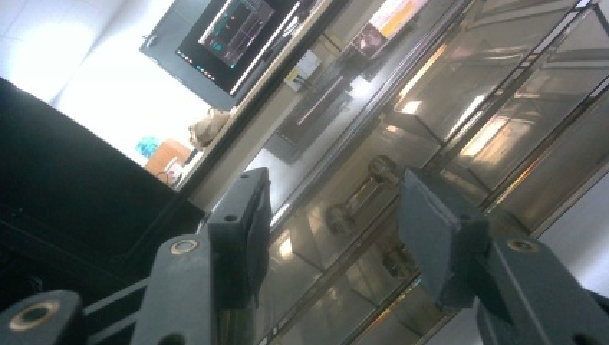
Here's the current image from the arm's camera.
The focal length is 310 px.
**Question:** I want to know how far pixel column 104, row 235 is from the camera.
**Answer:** 108.3 centimeters

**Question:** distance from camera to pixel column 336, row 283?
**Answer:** 13.7 centimeters

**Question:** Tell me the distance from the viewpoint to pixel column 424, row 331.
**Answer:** 15.2 centimeters

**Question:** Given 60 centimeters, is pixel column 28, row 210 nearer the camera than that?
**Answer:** no

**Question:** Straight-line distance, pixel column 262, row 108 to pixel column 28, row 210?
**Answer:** 88.3 centimeters

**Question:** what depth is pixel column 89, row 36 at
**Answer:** 324.1 centimeters

